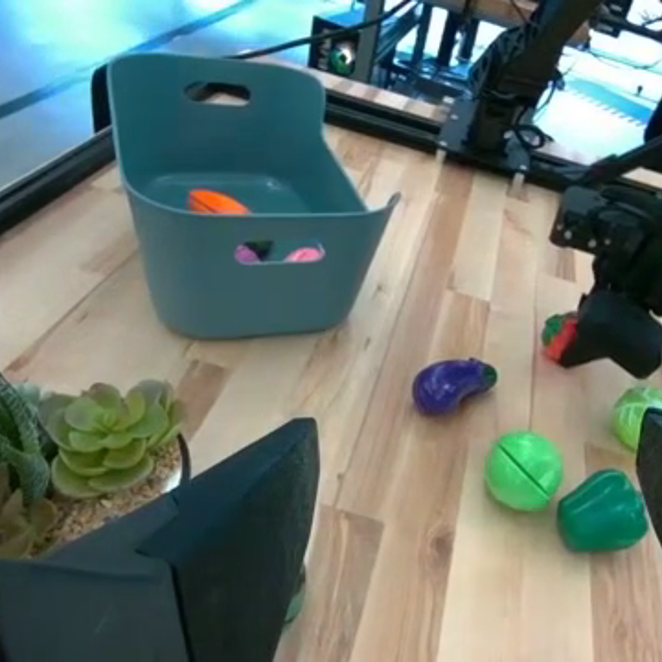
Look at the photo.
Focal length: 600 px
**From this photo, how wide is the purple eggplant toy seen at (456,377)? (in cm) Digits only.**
3.2

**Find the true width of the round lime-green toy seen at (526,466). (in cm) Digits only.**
4.8

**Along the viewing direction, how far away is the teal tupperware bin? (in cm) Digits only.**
60.6

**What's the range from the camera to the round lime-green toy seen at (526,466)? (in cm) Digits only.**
37.1

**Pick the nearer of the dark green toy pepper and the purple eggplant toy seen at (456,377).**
dark green toy pepper

